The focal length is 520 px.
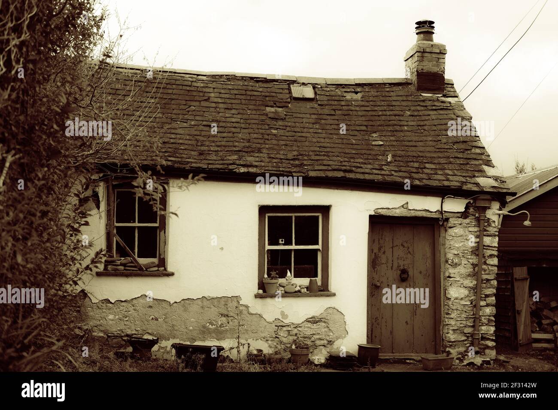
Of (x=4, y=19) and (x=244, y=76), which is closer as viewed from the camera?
(x=4, y=19)

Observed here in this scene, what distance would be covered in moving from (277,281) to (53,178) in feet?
14.2

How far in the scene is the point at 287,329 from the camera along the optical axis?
8.12m

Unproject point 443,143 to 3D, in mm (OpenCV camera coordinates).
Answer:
(2957, -1102, 9305)

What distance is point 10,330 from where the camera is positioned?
396cm

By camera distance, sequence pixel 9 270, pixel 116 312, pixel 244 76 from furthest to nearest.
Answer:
pixel 244 76
pixel 116 312
pixel 9 270

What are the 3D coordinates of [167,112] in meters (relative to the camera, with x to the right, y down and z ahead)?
(-1.96, -1.62, 9.06)

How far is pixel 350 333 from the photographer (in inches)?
325

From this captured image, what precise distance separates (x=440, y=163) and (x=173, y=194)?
4552mm

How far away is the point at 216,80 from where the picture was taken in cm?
1003

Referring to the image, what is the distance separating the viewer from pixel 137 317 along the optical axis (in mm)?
7891

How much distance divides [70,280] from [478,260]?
6324 mm

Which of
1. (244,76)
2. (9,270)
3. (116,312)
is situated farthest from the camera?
(244,76)

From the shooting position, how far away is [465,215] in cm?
858

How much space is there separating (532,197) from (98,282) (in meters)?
8.81

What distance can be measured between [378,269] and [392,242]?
1.66 ft

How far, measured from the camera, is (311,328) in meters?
8.16

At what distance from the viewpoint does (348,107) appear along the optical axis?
9969mm

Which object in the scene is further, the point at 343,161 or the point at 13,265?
the point at 343,161

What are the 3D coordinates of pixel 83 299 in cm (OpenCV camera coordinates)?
(-290, 141, 767)

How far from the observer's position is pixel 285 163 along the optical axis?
838cm

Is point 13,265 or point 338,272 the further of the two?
point 338,272

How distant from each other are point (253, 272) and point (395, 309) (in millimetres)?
2461
